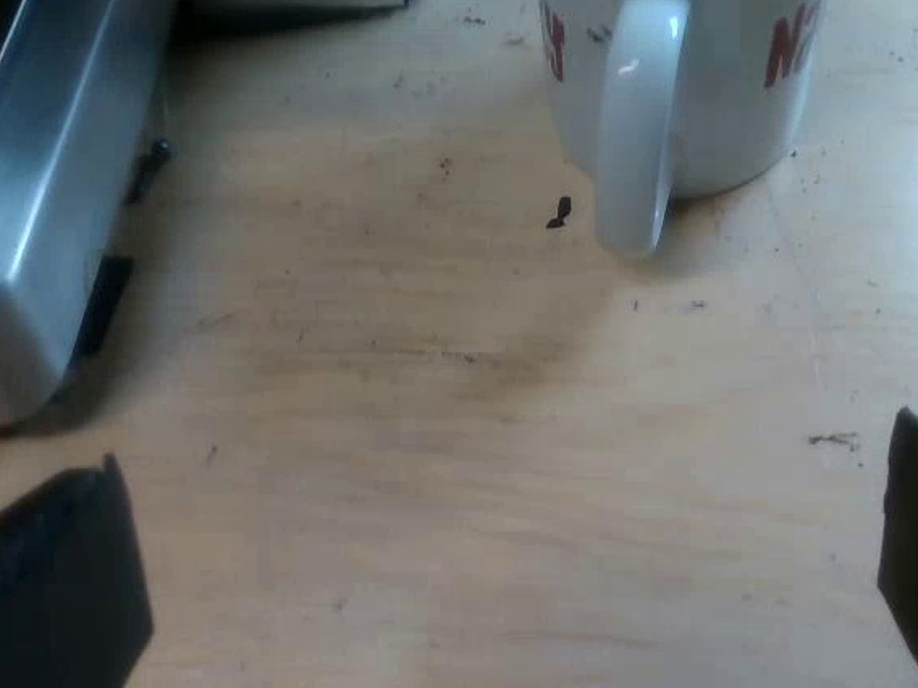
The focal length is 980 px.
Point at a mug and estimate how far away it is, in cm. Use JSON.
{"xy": [726, 75], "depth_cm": 26.1}
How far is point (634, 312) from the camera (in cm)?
28.2
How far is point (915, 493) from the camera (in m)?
0.101
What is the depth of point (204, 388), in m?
0.284
